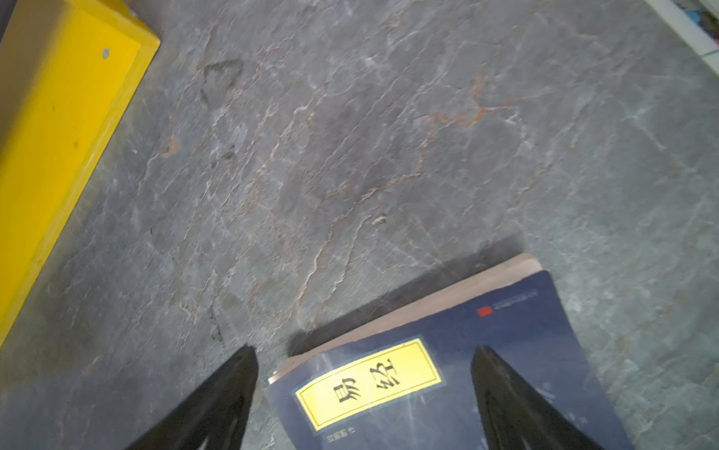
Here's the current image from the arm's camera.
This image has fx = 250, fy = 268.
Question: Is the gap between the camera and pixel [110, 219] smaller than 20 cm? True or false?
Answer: false

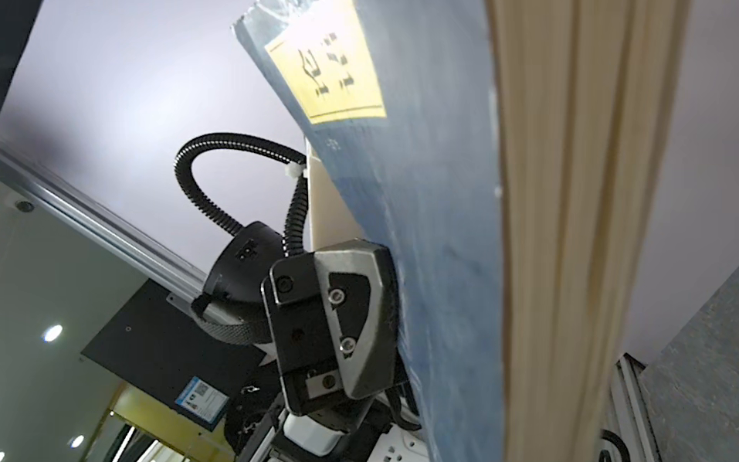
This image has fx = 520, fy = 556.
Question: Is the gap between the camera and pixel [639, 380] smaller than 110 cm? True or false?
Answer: true

